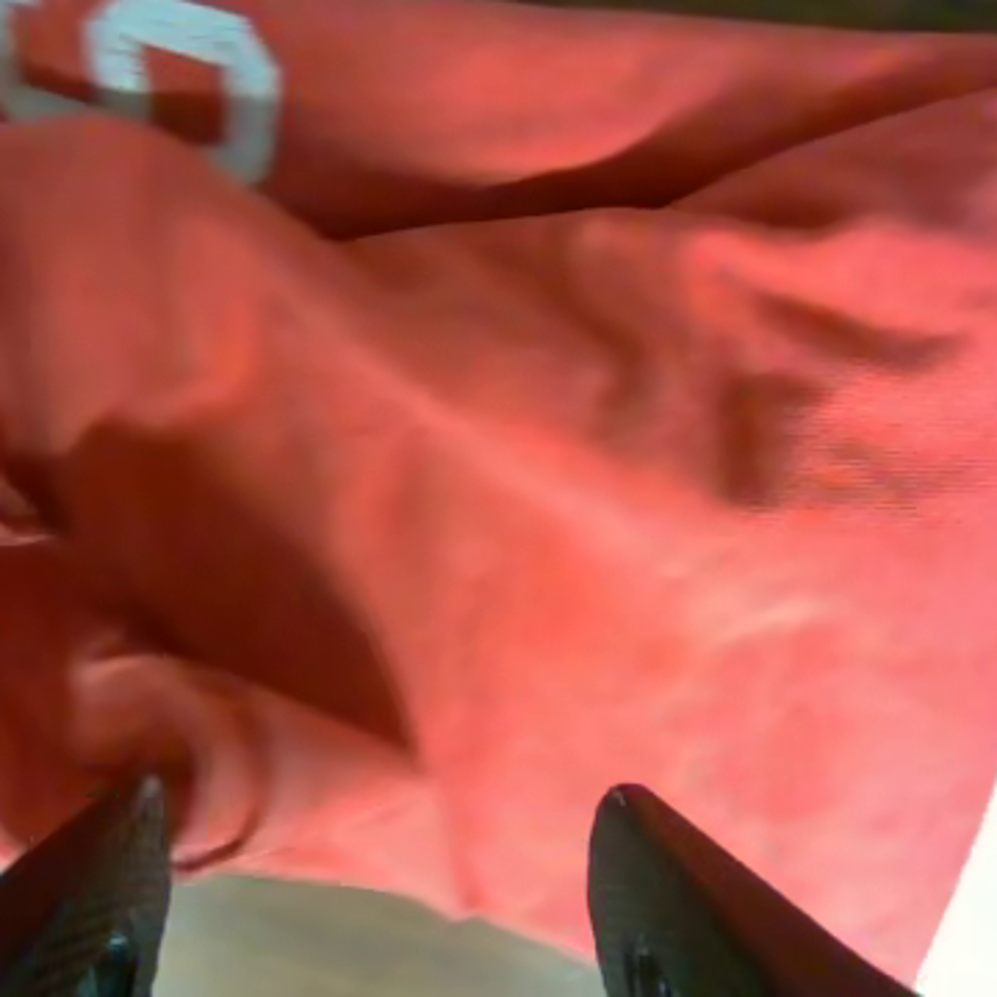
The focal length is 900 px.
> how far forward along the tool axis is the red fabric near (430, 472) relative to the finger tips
7.7cm forward.
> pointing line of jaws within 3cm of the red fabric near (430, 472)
Yes
